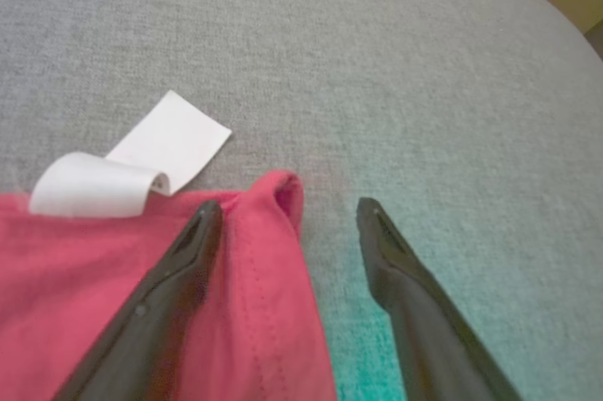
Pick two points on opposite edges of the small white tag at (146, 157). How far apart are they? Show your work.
Physical size ~ 5.4 cm
Endpoints: (52, 215), (210, 118)
Size in pixels = sqrt((210 - 52)**2 + (215 - 118)**2) = 185 px
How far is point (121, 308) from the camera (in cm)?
6.8
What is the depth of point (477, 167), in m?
0.137
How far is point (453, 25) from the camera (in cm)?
17.9
